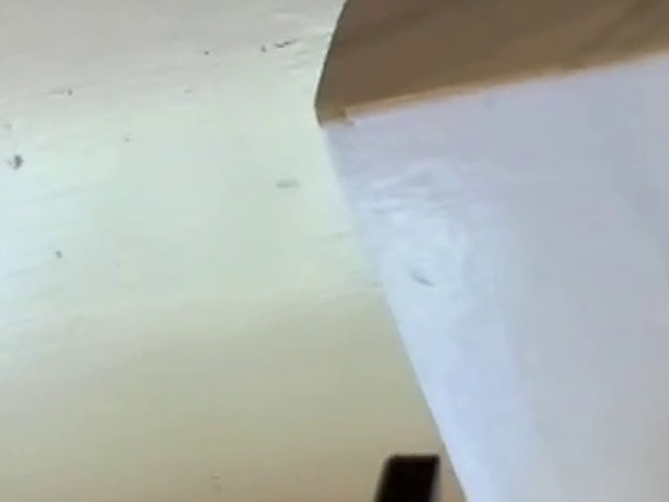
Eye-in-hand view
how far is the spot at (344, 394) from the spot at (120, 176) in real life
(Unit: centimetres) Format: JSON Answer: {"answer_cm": 15.4}
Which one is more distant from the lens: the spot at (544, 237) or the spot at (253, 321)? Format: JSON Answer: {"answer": "spot at (253, 321)"}
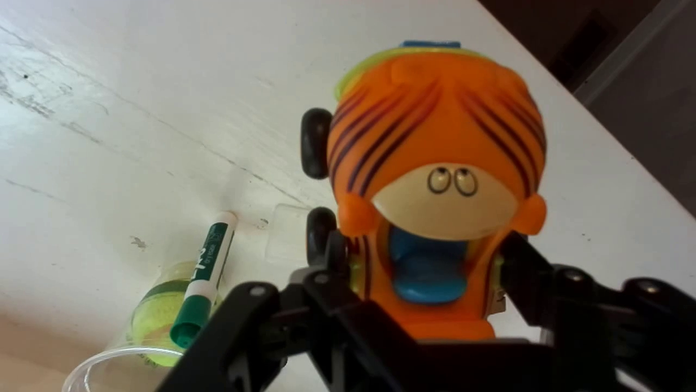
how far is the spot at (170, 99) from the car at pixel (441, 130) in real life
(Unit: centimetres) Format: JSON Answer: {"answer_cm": 20.5}
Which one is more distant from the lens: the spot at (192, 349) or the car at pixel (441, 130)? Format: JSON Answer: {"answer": "car at pixel (441, 130)"}
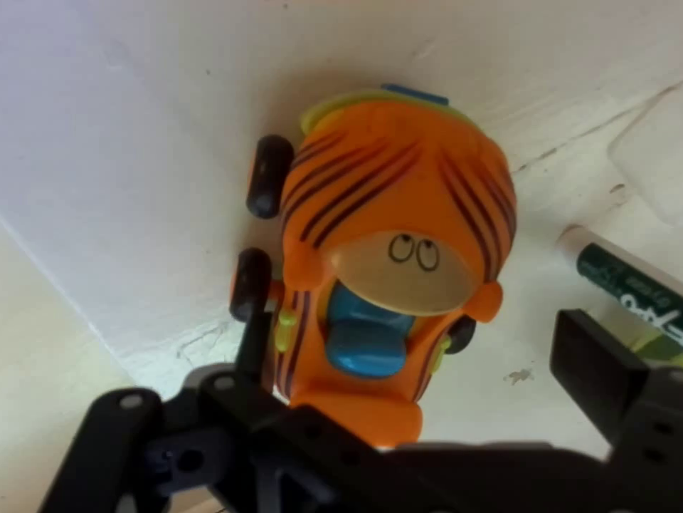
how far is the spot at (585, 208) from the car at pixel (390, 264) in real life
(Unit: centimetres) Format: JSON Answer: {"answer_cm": 12.1}
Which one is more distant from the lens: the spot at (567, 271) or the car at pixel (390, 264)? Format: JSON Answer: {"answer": "spot at (567, 271)"}
